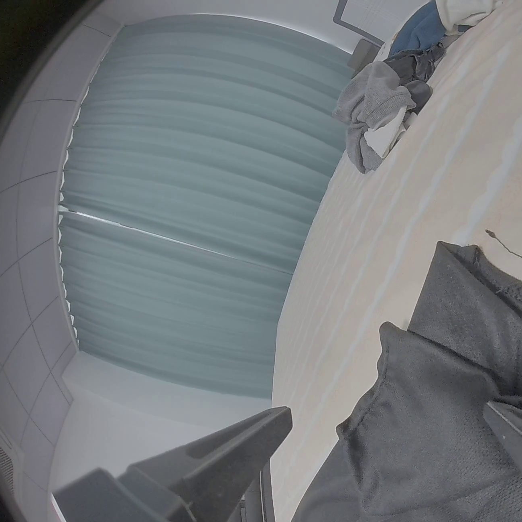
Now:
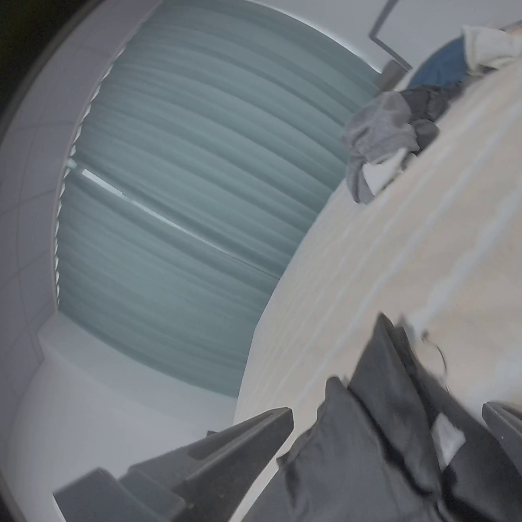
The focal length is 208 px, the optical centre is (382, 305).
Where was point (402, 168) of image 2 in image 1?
[405, 127]
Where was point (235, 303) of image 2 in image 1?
[252, 306]
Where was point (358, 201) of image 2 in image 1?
[363, 170]
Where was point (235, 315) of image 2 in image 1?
[255, 318]
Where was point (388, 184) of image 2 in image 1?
[394, 145]
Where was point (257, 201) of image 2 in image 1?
[256, 202]
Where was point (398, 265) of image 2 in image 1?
[427, 202]
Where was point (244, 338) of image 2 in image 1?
[268, 339]
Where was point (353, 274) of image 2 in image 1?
[378, 229]
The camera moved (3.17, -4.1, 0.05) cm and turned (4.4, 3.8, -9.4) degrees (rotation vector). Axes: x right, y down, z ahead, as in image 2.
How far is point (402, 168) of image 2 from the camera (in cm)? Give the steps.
Match in image 1: (405, 127)
Lens distortion: too large to triangulate
Estimated depth ≈ 30.3 cm
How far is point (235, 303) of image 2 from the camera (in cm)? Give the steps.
Match in image 1: (252, 306)
Lens distortion: too large to triangulate
Estimated depth ≈ 150.1 cm
